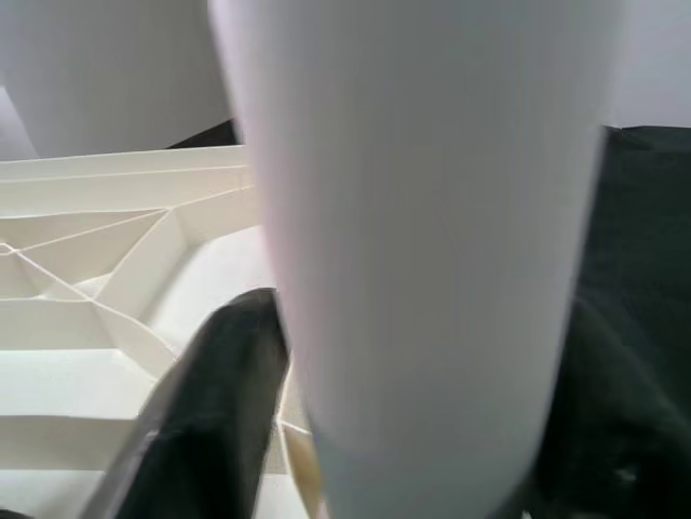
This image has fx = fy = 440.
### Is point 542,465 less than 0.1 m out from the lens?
yes

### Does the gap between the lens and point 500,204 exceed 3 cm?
yes

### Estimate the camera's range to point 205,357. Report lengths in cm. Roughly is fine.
It's roughly 7 cm from the lens.

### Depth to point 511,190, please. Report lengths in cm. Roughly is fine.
About 5 cm.

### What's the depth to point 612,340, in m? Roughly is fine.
It's 0.06 m away.

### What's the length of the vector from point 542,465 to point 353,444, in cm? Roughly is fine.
Around 3 cm, point to point.

